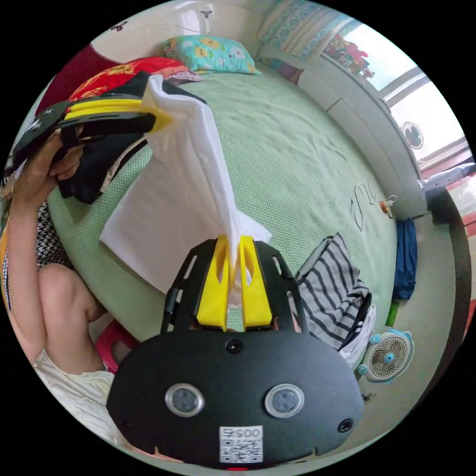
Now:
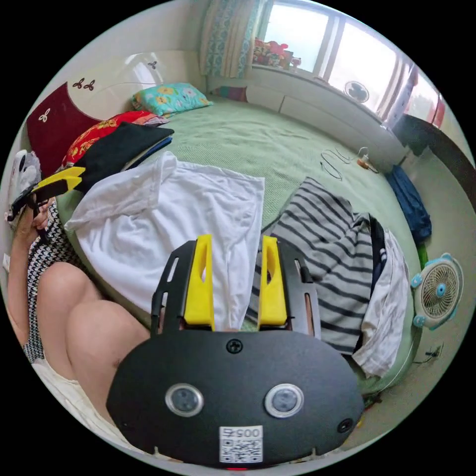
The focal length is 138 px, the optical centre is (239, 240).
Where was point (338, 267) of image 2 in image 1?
[320, 333]
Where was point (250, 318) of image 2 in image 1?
hidden
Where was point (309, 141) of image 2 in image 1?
[348, 164]
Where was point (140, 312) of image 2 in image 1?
hidden
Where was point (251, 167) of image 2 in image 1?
[288, 199]
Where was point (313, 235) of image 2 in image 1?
[316, 306]
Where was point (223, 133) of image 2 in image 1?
[267, 125]
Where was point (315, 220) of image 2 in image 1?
[325, 290]
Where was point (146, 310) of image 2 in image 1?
hidden
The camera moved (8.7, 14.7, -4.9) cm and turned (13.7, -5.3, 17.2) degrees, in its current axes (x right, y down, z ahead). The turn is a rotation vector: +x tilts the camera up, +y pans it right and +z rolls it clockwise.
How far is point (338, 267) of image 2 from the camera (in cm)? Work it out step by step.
Same point in image 1: (320, 333)
Lens distortion: too large to triangulate
Depth by eye ≈ 22.6 cm
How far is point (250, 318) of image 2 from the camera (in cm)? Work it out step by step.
Same point in image 1: hidden, so can't triangulate
Depth by eye ≈ 19.5 cm
